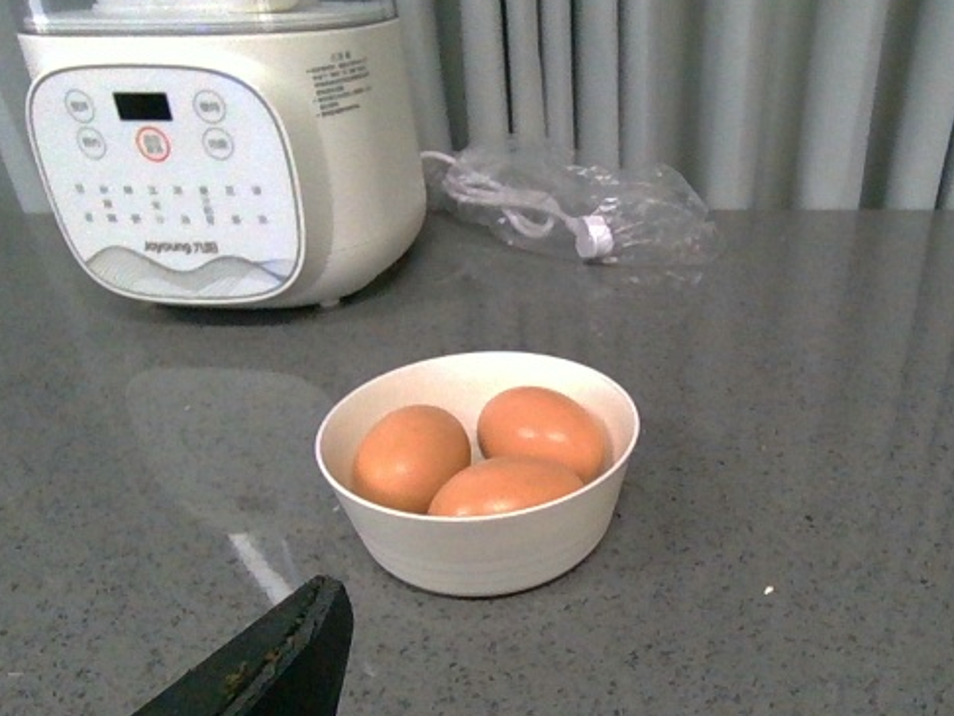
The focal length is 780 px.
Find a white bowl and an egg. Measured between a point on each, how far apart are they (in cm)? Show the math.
White bowl: at (491, 556), depth ~ 25.3 cm
Egg: at (525, 422), depth ~ 30.0 cm
Difference in the image plane ~ 4.4 cm
Depth difference = 30.0 - 25.3 = 4.7 cm
Distance = sqrt(difference in the image plane**2 + depth difference**2) = sqrt(4.4**2 + 4.7**2) = 6.4 cm
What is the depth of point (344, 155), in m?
0.447
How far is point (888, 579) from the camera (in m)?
0.281
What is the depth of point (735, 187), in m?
0.707
